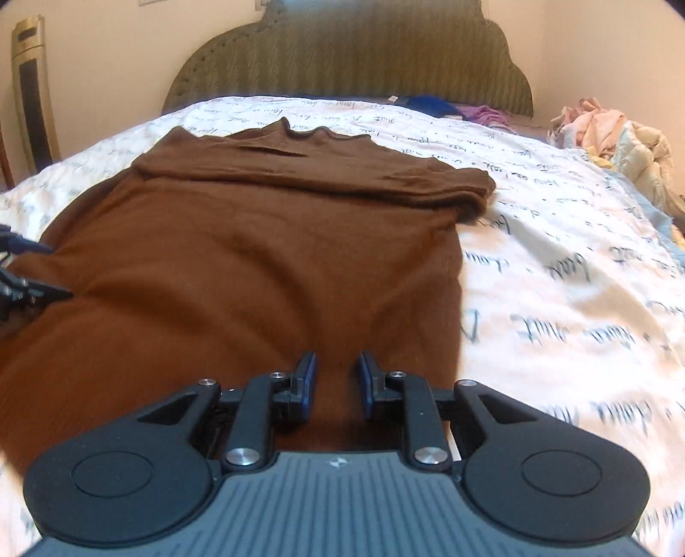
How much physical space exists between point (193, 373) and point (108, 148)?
54.7cm

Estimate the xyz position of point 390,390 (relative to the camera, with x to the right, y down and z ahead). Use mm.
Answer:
(17, 33, 100)

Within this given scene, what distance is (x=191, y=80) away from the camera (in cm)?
87.6

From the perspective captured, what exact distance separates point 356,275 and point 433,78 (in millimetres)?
1524

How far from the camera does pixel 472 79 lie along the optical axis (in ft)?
4.364

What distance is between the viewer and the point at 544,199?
32.9cm

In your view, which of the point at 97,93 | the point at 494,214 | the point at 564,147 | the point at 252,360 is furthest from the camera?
the point at 97,93

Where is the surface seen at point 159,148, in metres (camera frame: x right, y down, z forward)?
(-0.252, -0.196, 0.365)

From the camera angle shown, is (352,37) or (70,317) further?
(352,37)

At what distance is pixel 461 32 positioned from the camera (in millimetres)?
1128

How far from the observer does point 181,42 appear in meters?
0.785

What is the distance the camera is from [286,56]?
0.966 meters

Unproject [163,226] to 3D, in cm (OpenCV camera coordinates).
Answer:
(-14.8, -5.2, 23.8)

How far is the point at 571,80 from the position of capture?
1.305m

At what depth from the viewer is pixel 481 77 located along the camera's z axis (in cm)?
134.1

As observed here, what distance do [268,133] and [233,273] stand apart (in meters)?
0.342

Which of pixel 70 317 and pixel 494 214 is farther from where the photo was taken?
pixel 494 214

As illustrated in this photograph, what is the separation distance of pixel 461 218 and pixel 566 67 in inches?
85.95

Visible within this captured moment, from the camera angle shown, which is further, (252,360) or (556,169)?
(556,169)

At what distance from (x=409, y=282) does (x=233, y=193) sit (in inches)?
7.64

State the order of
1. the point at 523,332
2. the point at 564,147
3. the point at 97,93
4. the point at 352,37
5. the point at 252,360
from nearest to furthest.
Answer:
the point at 252,360 < the point at 523,332 < the point at 564,147 < the point at 97,93 < the point at 352,37

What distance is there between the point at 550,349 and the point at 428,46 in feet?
5.083

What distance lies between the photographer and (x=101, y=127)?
0.818 metres
